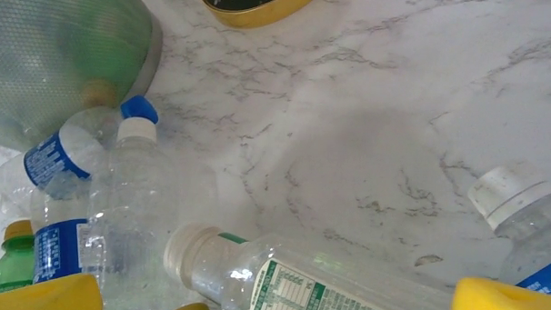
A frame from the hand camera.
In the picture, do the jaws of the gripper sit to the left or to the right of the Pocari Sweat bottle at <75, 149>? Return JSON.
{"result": "right"}

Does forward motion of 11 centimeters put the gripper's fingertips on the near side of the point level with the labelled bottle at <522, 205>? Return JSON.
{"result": false}

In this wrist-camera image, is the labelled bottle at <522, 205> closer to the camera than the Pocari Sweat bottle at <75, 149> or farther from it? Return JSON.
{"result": "closer"}

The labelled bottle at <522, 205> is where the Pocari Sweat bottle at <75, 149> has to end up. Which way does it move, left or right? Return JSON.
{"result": "right"}

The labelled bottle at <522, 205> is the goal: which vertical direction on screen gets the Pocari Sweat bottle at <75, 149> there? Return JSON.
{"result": "down"}

